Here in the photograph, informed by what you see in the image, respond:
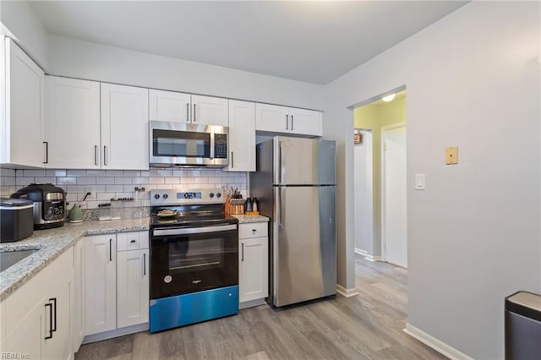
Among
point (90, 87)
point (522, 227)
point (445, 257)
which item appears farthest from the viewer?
point (90, 87)

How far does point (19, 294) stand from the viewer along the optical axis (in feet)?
3.34

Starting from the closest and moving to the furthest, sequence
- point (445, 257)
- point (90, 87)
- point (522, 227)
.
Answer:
1. point (522, 227)
2. point (445, 257)
3. point (90, 87)

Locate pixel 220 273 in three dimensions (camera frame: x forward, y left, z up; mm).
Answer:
(2396, 481, -893)

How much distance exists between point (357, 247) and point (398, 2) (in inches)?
150

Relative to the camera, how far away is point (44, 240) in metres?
1.64

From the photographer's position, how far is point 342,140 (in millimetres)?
2965

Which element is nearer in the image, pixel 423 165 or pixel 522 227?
pixel 522 227

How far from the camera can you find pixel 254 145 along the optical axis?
9.61 ft

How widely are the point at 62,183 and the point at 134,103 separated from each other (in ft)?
3.38

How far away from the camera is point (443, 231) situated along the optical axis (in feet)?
6.34

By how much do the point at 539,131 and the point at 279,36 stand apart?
1897 millimetres

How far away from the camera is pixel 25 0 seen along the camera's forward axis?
172cm

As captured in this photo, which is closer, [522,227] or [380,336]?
[522,227]

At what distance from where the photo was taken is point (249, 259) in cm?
259

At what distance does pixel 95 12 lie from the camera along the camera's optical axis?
73.2 inches

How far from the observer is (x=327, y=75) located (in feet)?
9.76

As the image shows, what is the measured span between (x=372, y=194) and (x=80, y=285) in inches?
155

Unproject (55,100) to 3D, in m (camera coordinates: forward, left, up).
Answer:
(2.17, 1.86, 0.69)

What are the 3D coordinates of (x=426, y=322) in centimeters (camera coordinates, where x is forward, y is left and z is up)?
(205, -127, -116)

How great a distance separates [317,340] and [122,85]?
9.46ft

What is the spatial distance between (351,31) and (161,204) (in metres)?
2.45

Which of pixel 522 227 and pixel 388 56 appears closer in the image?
pixel 522 227
